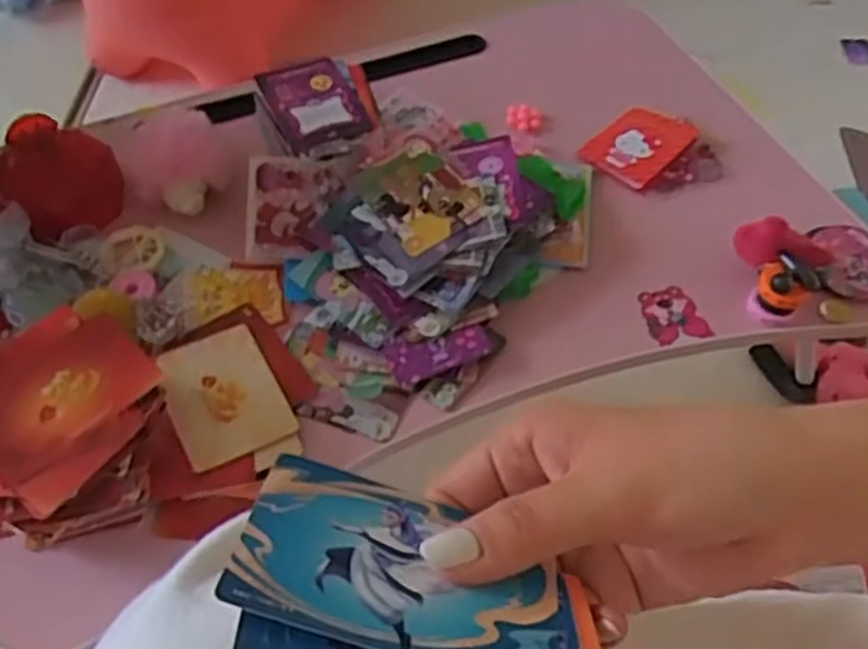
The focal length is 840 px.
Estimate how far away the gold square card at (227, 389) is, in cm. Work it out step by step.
Edge pixels: (202, 338), (248, 454)
Real span ~ 7.3 cm
Apparent span = sqrt((248 - 202)**2 + (454 - 338)**2) = 125 px
Distance from the camera = focal length * real span / apparent span = 840 * 7.3 / 125 = 49.1 cm
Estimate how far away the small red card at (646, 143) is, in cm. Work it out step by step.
Edge pixels: (579, 156), (698, 130)
Real span ~ 8.9 cm
Apparent span = sqrt((698 - 579)**2 + (156 - 130)**2) = 122 px
Distance from the camera = focal length * real span / apparent span = 840 * 8.9 / 122 = 61.3 cm
